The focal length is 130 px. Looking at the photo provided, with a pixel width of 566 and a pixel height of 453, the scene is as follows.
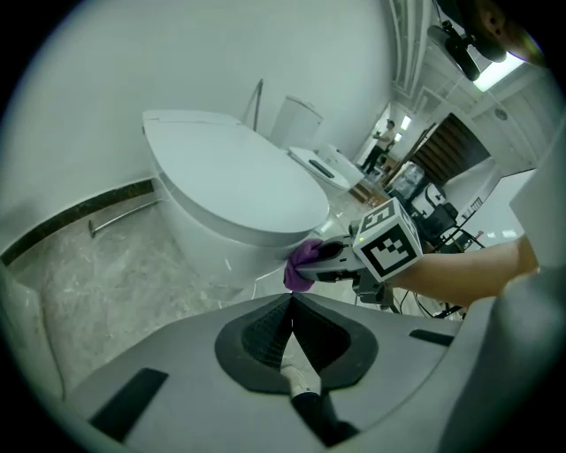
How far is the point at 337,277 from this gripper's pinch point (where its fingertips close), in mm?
117

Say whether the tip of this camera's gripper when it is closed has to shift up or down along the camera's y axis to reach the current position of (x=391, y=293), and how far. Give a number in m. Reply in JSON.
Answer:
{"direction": "down", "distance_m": 0.059}

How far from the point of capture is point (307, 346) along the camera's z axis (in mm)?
84

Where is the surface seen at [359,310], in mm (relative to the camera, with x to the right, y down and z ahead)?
(47, 54, 74)

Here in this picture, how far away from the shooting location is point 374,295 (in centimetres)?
17.6

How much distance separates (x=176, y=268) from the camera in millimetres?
478

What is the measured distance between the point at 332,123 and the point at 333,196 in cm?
150.5

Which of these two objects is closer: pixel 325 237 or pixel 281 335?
pixel 281 335

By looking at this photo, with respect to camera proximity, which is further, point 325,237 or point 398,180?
point 398,180

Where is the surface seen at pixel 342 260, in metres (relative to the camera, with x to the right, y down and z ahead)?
(0.085, 0.050, 0.196)

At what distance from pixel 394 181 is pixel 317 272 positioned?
434.2 cm

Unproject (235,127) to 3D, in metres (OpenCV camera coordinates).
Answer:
(-0.212, -0.411, 0.453)

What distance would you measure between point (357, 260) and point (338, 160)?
5.704ft

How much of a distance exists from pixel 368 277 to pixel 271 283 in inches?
22.54

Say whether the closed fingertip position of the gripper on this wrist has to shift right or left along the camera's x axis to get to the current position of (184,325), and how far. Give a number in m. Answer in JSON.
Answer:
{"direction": "left", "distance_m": 0.065}

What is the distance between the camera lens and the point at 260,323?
67mm

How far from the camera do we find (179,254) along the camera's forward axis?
524mm

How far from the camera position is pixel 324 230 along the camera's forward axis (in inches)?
46.16

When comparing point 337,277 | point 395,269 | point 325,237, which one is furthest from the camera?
point 325,237

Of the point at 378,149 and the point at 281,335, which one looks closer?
the point at 281,335

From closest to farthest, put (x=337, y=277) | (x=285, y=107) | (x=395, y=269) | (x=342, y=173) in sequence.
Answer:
(x=395, y=269) < (x=337, y=277) < (x=285, y=107) < (x=342, y=173)

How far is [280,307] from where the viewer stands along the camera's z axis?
0.088 meters

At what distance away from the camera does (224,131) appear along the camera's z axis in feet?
1.227

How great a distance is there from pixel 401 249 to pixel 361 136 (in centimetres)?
380.4

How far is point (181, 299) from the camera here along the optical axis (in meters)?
0.415

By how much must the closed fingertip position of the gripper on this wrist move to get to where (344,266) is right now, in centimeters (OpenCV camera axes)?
(7.4, 0.2, 7.2)

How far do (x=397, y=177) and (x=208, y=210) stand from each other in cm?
453.7
